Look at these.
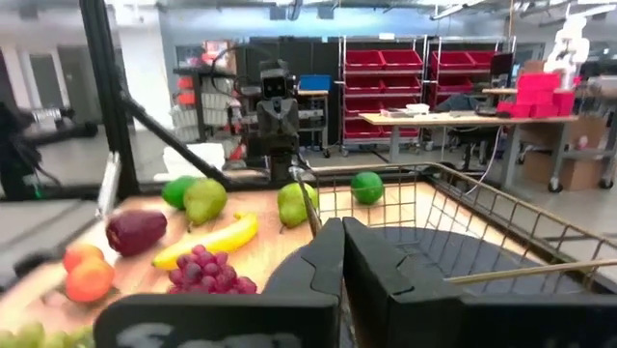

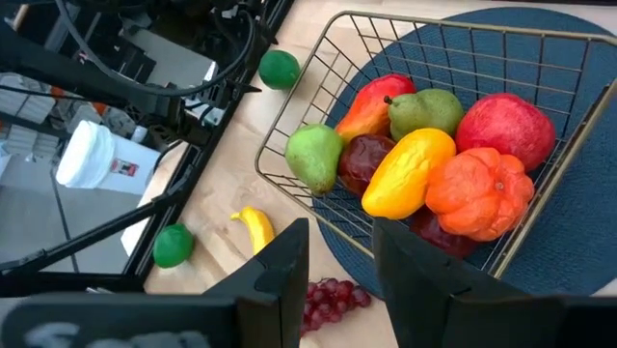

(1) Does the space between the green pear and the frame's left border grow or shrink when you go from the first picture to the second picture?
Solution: grow
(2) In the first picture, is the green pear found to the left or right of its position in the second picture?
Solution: left
